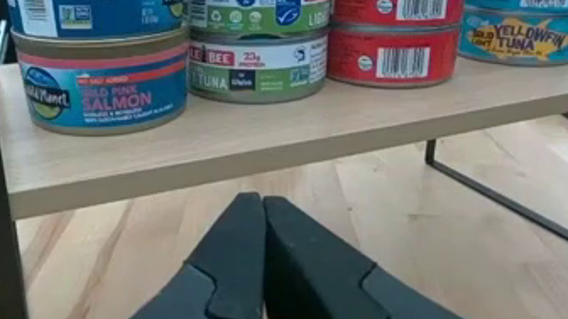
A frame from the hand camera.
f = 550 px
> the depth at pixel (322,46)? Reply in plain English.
The range from the camera to pixel (322,46) is 0.290 metres.
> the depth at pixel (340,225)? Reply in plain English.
The range from the camera to pixel (340,225) is 0.457 metres.
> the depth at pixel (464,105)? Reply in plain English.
The range from the camera to pixel (464,105) is 0.289 metres.
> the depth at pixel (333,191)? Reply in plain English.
The range from the camera to pixel (333,191) is 0.511 metres.
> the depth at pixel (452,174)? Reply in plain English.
The range from the camera to pixel (452,174) is 0.548 metres.
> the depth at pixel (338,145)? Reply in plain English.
The range from the camera to pixel (338,145) is 0.249 metres.
